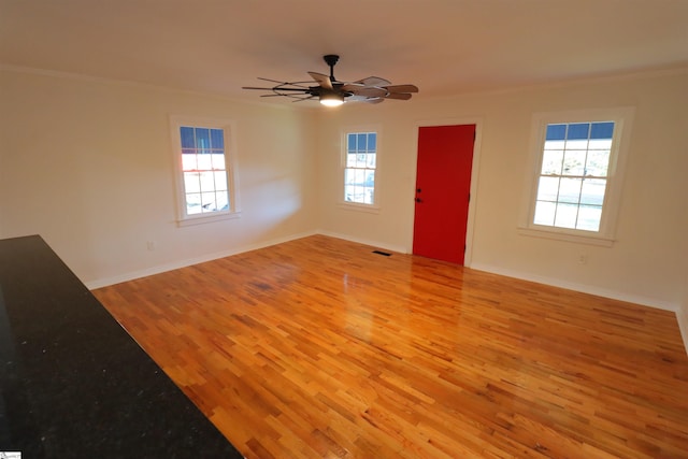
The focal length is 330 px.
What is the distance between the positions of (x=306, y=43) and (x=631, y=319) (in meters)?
4.07

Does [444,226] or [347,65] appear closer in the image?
[347,65]

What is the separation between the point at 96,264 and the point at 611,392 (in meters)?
5.22

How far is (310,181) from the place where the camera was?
650 cm

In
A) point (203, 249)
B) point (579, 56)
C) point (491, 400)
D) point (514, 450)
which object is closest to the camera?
point (514, 450)

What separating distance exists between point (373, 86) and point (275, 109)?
3.47 m

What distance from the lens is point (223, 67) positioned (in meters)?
3.25

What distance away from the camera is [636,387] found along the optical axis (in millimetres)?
2363

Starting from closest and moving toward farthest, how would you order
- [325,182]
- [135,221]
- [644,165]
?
[644,165], [135,221], [325,182]

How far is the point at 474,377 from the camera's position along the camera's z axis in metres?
2.44

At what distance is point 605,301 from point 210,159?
217 inches

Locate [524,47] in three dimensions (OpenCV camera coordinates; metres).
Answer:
(1.44, -1.45, 2.62)

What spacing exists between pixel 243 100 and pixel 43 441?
5113 mm

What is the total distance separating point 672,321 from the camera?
10.9 feet

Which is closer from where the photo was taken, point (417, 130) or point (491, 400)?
point (491, 400)

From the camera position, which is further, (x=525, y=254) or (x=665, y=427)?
(x=525, y=254)

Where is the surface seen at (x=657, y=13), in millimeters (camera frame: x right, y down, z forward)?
(1905, -1313, 1993)

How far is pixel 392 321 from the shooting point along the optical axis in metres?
3.26

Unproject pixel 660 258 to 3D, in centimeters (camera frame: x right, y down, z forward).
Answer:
(342, 31, 354)

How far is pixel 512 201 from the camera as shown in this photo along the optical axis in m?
4.39

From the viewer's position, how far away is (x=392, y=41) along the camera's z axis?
2.49 m

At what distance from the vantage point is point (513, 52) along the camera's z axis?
2.73 metres

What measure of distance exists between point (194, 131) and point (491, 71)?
3.92 meters
